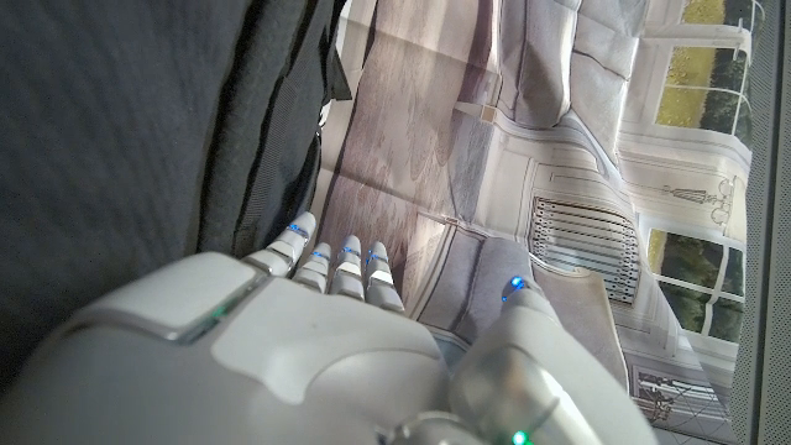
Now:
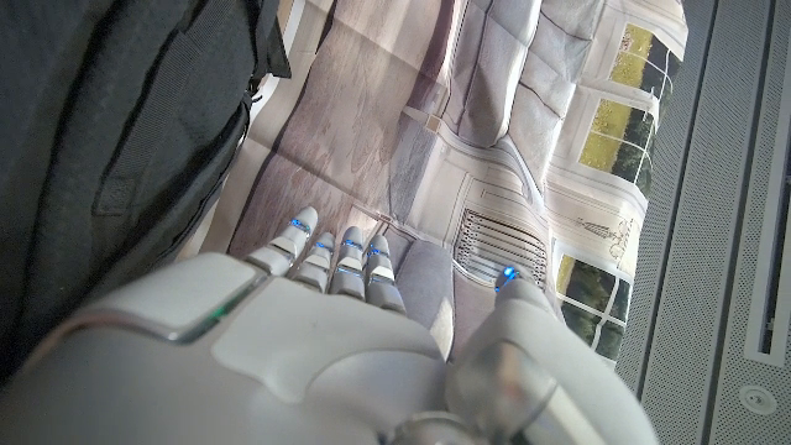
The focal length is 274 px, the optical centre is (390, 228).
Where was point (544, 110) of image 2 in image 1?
[605, 75]
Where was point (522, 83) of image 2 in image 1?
[576, 50]
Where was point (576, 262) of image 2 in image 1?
[669, 236]
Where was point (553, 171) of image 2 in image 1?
[625, 139]
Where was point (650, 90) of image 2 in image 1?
[738, 23]
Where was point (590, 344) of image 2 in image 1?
[699, 327]
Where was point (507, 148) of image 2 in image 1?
[573, 125]
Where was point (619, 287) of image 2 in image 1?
[730, 257]
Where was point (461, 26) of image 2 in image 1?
[503, 6]
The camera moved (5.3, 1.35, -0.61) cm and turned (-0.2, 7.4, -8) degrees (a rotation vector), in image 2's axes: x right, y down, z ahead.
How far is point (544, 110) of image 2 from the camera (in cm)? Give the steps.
Match in image 1: (605, 75)
Lens distortion: small, but non-square pixels can throw off triangulation
Depth by eye ≈ 62.2 cm
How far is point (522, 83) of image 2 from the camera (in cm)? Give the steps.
Match in image 1: (576, 50)
Lens distortion: small, but non-square pixels can throw off triangulation
Depth by eye ≈ 60.3 cm
